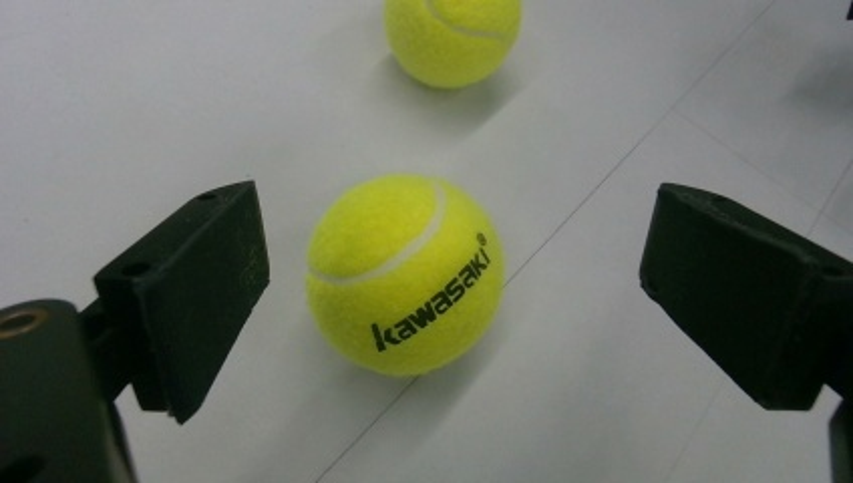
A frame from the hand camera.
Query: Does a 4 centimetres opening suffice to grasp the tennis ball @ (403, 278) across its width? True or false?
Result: false
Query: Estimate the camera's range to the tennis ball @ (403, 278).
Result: around 12.0 centimetres
